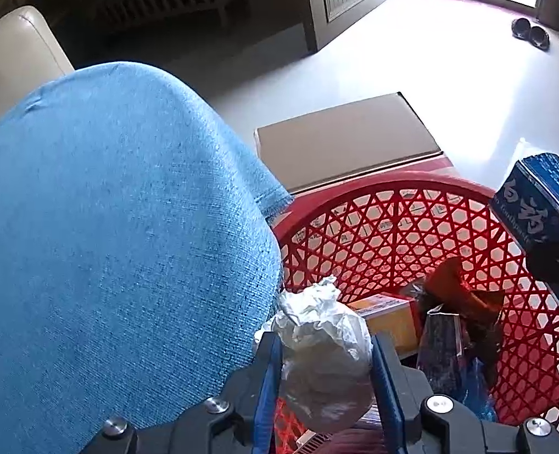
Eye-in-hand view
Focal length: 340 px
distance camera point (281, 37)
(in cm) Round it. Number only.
146
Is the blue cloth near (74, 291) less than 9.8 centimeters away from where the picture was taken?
No
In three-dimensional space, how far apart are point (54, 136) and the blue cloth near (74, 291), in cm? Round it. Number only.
22
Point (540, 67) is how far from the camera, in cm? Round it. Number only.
108
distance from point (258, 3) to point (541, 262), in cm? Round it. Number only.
195
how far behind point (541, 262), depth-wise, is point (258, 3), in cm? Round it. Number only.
146
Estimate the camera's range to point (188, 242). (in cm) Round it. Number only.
18
